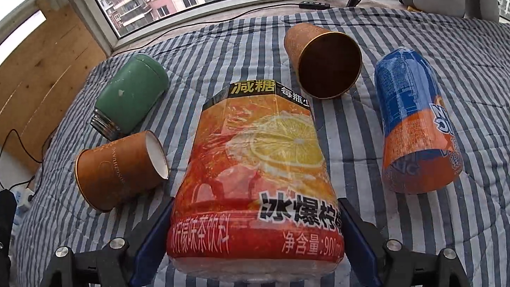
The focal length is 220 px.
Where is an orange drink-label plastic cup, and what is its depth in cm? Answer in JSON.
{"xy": [257, 177], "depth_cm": 7.9}
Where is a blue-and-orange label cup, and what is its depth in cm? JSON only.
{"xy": [415, 124], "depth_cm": 11.3}
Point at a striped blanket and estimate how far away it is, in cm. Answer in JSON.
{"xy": [359, 163], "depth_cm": 16.9}
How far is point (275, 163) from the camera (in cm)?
8.4
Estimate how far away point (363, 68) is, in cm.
23.4
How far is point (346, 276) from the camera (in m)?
0.120
